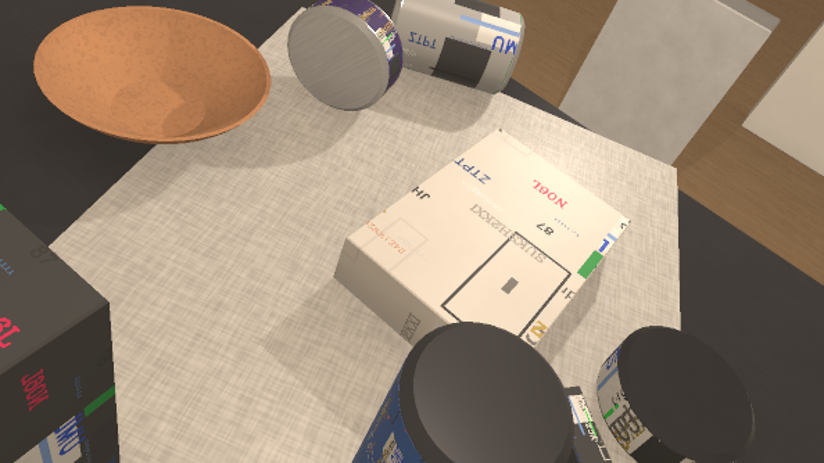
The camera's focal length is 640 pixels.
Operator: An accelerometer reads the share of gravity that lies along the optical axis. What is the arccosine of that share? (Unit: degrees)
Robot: Approx. 44 deg
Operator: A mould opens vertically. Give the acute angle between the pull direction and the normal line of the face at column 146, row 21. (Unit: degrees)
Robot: Approx. 48 deg
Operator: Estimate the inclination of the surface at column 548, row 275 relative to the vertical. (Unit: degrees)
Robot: Approx. 90 deg
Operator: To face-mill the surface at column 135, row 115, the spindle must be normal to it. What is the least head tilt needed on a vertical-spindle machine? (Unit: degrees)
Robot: Approx. 0 deg
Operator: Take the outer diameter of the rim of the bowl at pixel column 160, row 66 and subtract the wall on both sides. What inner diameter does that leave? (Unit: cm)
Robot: Approx. 13.8 cm
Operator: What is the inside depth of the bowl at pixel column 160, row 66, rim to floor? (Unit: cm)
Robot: Approx. 3.5 cm
